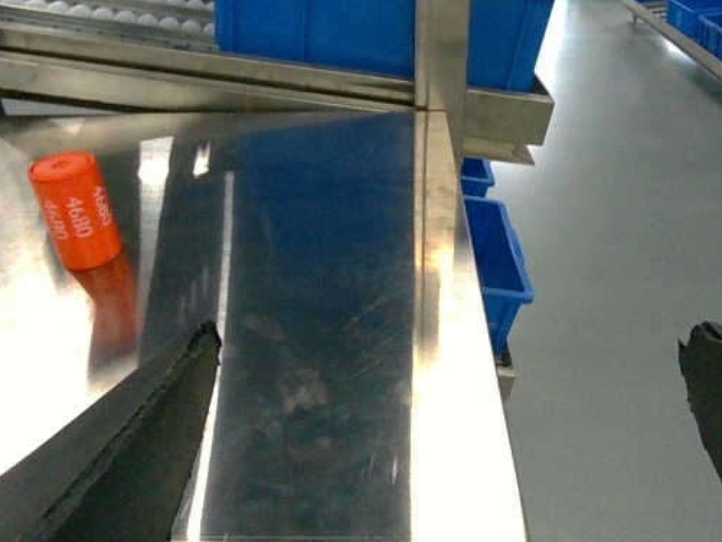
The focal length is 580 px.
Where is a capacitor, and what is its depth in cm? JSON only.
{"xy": [75, 212], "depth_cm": 42.5}
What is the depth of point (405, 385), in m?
0.351
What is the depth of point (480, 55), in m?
0.791
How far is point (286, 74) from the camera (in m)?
0.767
